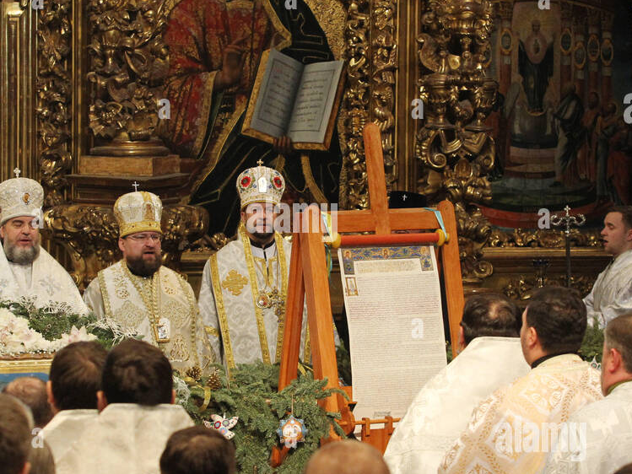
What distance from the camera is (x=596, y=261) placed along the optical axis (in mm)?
12461

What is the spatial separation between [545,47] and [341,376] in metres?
4.75

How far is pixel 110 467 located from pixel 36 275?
4361 millimetres

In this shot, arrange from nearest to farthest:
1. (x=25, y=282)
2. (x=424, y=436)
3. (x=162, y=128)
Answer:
(x=424, y=436), (x=25, y=282), (x=162, y=128)

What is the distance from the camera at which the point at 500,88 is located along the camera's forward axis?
41.1ft

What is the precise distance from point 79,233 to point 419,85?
3001 mm

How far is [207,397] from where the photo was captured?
7.58m

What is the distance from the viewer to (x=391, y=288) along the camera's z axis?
25.7 ft

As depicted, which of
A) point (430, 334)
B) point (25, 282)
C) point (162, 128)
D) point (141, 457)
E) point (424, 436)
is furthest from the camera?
point (162, 128)

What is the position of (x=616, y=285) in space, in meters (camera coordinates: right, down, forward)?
(2.08, 0.34, 10.20)

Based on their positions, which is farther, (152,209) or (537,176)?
(537,176)

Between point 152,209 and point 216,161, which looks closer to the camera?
point 152,209

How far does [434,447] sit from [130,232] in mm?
3806

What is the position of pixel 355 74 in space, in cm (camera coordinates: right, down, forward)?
(32, -131, 1184)

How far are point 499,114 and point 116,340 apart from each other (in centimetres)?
550

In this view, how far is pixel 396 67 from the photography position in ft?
38.8

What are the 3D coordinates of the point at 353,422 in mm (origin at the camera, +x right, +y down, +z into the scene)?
(189, 948, 7467)

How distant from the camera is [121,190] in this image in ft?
35.9

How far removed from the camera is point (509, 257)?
1220cm

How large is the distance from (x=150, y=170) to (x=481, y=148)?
262 centimetres

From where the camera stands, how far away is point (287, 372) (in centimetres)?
788

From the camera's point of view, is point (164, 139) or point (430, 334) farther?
point (164, 139)

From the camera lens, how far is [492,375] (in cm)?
627
